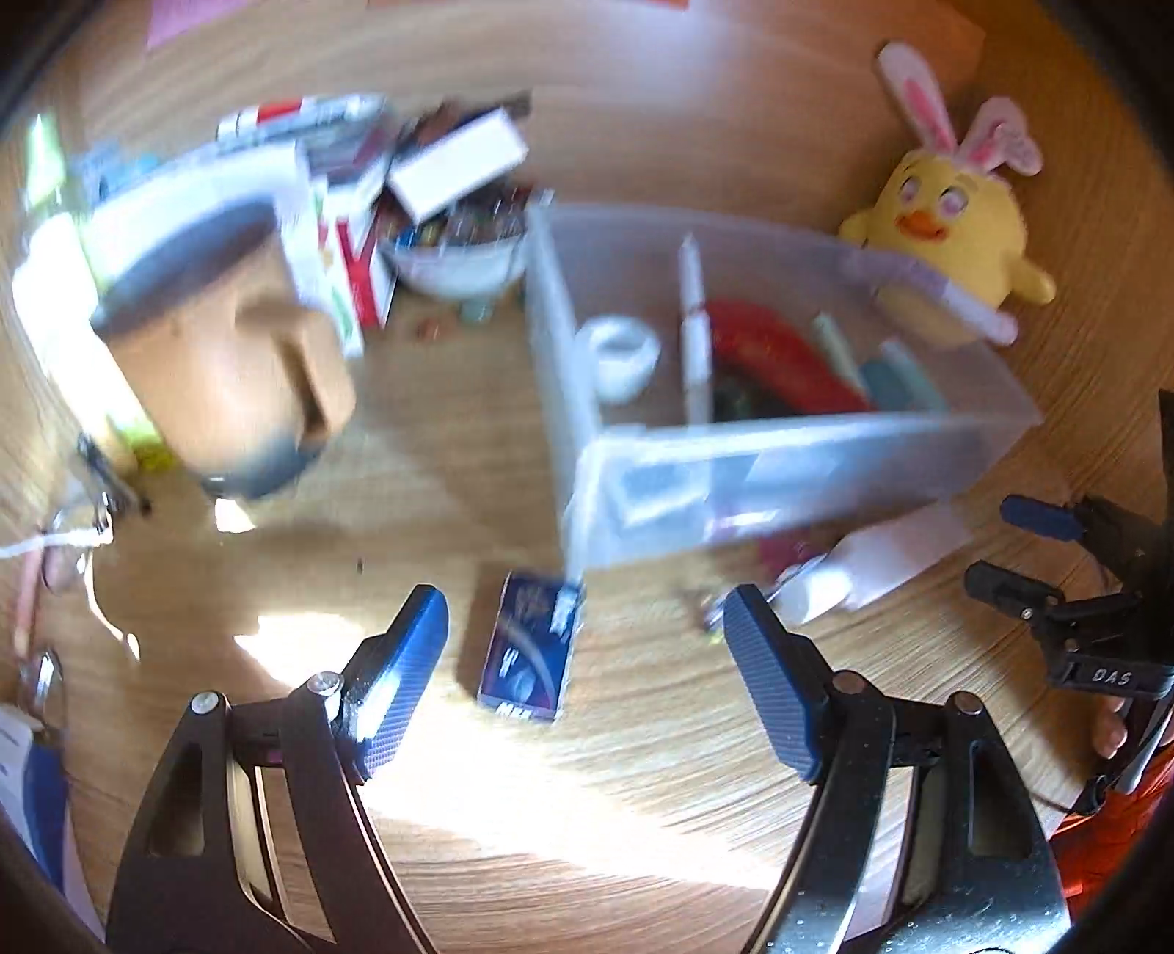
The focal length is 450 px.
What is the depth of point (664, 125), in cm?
25.3
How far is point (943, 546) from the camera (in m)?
0.18
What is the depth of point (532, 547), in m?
0.17
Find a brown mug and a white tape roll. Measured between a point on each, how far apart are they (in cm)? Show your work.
Brown mug: pixel (238, 372), depth ≈ 12.2 cm
White tape roll: pixel (617, 346), depth ≈ 20.8 cm
Difference in the image plane ≈ 14.0 cm
Depth difference = 20.8 - 12.2 = 8.6 cm
Straight-line distance = sqrt(difference in the image plane^2 + depth difference^2) = sqrt(14.0^2 + 8.6^2) = 16.4 cm
